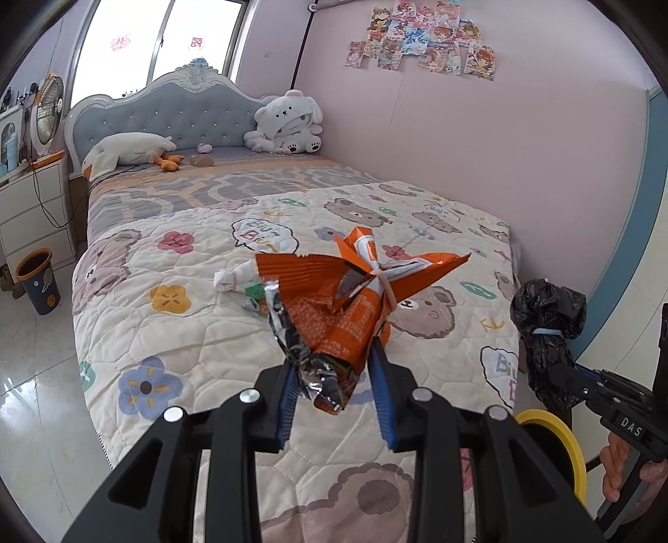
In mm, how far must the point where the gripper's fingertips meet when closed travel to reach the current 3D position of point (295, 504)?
159

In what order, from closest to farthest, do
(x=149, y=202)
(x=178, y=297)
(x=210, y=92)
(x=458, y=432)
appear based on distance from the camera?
1. (x=458, y=432)
2. (x=178, y=297)
3. (x=149, y=202)
4. (x=210, y=92)

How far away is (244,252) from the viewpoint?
1.626 feet

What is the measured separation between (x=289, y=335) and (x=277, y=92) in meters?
2.71

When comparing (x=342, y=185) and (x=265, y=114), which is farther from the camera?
(x=265, y=114)

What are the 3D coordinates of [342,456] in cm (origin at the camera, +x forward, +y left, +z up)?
(20.7, -0.8, -16.5)

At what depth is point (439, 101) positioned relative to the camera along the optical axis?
1.33m

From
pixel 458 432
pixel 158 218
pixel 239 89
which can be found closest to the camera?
pixel 458 432

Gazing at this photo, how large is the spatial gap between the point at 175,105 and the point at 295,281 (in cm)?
208.6

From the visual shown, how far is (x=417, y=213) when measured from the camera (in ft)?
3.62

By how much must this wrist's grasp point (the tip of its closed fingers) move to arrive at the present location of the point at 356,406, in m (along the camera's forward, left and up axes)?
(0.134, -0.025, -0.101)

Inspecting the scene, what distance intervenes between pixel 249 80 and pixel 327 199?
185.2 cm

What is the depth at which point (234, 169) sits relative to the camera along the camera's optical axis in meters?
1.23

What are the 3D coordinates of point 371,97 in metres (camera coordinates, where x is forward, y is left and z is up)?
(1.620, -0.296, 1.480)

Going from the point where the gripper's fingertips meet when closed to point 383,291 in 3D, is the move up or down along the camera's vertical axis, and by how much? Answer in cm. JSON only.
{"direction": "up", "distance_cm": 3.1}

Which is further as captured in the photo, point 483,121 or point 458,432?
point 483,121

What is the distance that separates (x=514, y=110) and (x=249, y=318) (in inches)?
72.08

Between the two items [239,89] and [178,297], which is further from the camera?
[239,89]

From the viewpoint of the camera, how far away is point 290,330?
10.3 cm

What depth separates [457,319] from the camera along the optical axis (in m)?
0.46

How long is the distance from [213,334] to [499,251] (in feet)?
3.65

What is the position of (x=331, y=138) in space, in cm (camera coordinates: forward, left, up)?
(199.3, 2.3, 127.4)

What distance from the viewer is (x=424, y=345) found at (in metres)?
0.38

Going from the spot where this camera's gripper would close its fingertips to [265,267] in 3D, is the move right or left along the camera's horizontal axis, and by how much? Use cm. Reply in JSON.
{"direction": "left", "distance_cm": 3.0}

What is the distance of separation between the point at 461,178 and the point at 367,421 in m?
1.70

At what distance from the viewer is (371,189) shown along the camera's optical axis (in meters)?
1.32

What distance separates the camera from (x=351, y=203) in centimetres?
94.3
